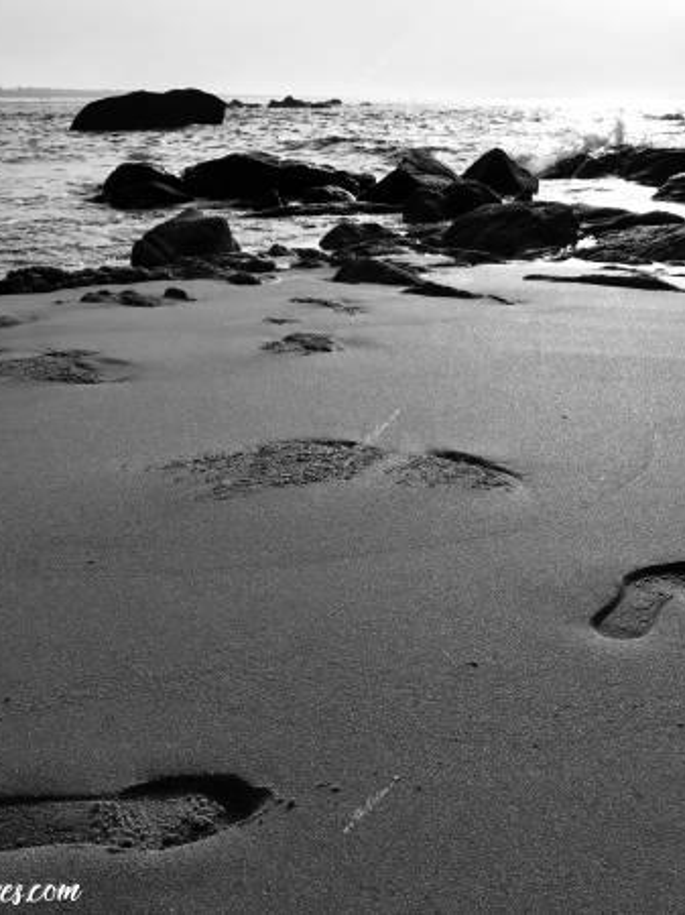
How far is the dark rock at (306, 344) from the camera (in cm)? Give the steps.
Edges: (263, 344), (342, 348)
Actual size ≈ 29.4 cm
Size in pixels = sqrt((342 - 263)^2 + (348 - 344)^2) = 79 px
Focal length ≈ 1000 px
Distance from the camera = focal length * actual size / size in pixels = 1000 * 29.4 / 79 = 372.2 cm
